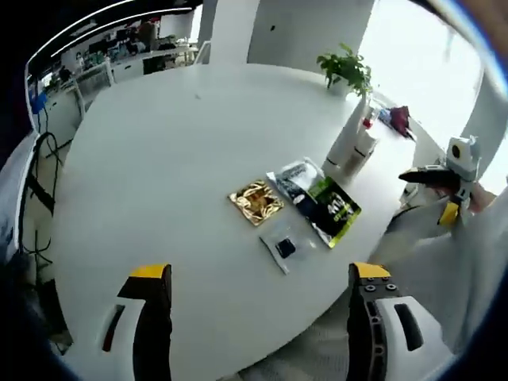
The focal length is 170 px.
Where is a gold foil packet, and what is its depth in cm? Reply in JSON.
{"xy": [256, 202], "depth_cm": 25.2}
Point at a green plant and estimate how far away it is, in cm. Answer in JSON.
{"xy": [348, 67], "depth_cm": 67.8}
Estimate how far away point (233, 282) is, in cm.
17.6
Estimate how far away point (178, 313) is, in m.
0.137
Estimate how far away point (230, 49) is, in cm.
201.8
